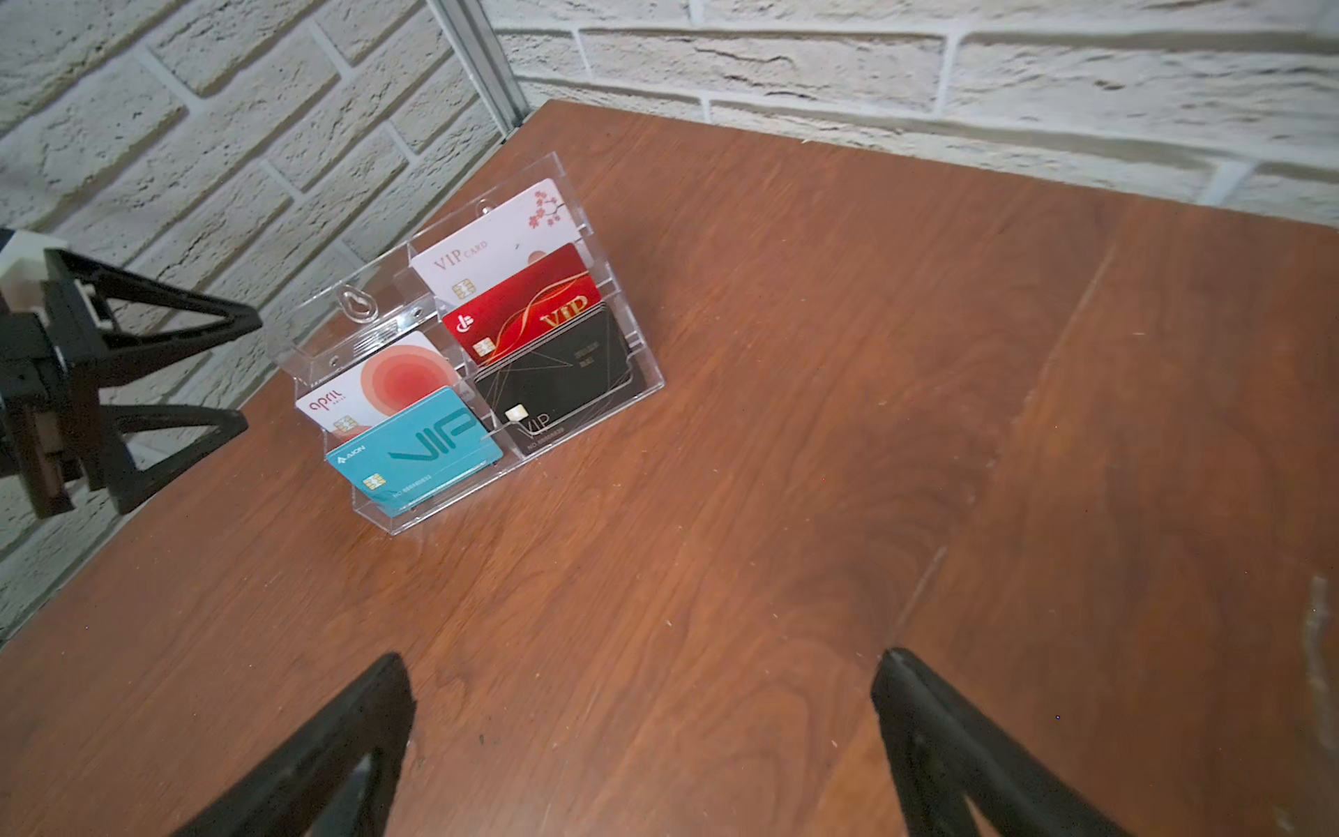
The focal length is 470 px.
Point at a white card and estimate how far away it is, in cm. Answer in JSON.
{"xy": [499, 246], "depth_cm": 26.7}
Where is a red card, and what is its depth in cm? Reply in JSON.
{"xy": [528, 319], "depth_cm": 27.8}
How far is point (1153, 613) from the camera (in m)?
0.170
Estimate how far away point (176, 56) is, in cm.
37.9
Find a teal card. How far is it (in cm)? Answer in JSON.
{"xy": [417, 448], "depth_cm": 27.6}
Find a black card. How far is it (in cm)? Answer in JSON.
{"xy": [565, 377], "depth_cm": 27.6}
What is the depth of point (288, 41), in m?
0.422
